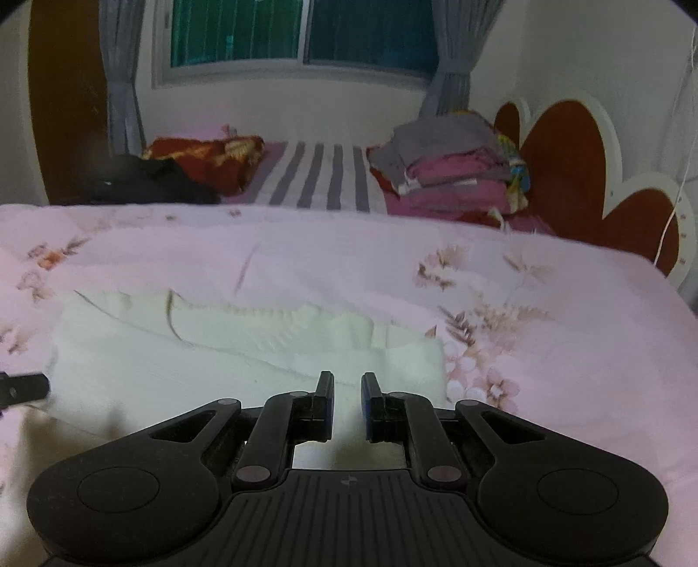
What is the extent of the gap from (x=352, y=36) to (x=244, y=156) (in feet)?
3.257

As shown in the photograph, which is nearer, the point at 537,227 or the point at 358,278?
the point at 358,278

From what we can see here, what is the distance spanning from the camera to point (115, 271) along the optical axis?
0.339 m

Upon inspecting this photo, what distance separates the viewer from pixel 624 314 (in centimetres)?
38.2

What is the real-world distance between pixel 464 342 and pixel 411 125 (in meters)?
1.435

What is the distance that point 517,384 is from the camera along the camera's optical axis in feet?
0.937

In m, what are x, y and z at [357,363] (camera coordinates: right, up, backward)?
(0.011, -0.055, -0.290)

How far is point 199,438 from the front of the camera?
67mm

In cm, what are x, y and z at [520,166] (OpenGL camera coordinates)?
(71.8, 55.4, -111.5)

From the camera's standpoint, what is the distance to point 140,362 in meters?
0.256

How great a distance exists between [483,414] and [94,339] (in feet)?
1.153

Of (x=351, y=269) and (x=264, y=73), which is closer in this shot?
(x=351, y=269)

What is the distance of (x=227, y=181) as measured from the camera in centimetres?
102.9

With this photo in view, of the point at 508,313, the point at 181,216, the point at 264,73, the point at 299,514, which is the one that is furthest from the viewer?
the point at 264,73

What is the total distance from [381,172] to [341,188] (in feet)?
0.856

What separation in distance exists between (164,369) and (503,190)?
126.9cm

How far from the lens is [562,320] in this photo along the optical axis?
36.1 cm

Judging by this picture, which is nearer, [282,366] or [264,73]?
[282,366]

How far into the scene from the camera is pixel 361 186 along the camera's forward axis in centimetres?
122.8

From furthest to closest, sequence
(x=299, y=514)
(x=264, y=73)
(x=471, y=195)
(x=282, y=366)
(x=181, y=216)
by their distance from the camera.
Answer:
(x=264, y=73) > (x=471, y=195) > (x=181, y=216) > (x=282, y=366) > (x=299, y=514)

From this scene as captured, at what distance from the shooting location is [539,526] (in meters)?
0.037

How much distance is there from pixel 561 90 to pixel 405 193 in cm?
87.1

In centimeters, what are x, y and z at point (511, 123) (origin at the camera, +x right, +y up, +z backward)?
(85.0, 91.5, -133.0)
